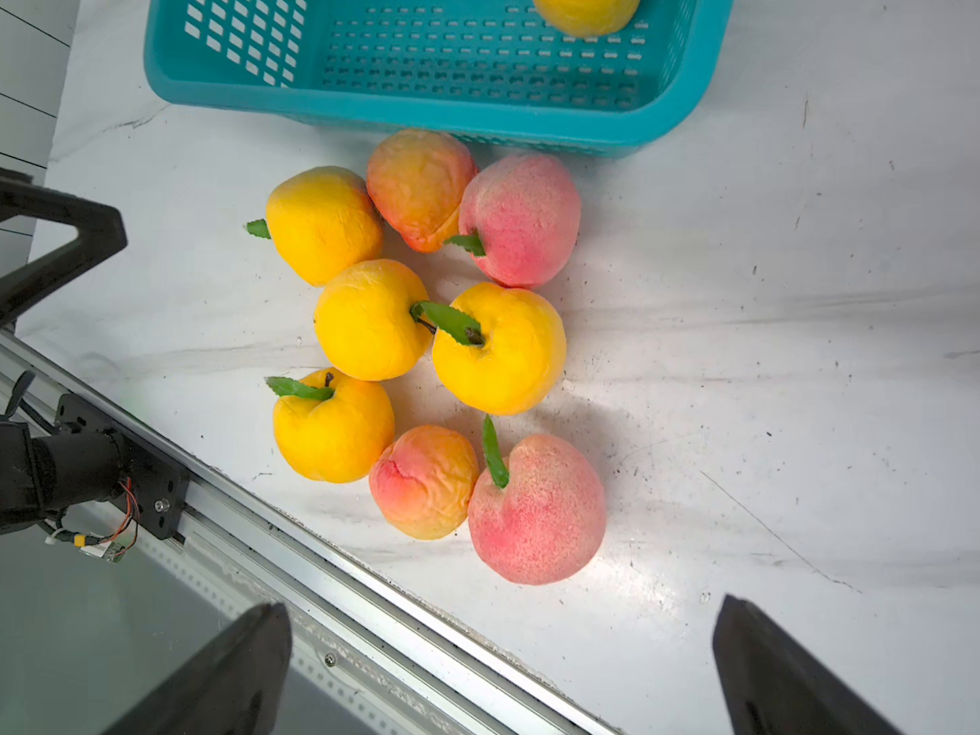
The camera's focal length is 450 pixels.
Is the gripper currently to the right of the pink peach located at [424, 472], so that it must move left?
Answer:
yes
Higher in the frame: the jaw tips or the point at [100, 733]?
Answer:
the jaw tips
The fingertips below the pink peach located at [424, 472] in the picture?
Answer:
yes
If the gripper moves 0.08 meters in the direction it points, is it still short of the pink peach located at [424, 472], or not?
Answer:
yes
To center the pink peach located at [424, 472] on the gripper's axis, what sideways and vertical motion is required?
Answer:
0.047 meters to the left, then 0.080 meters down
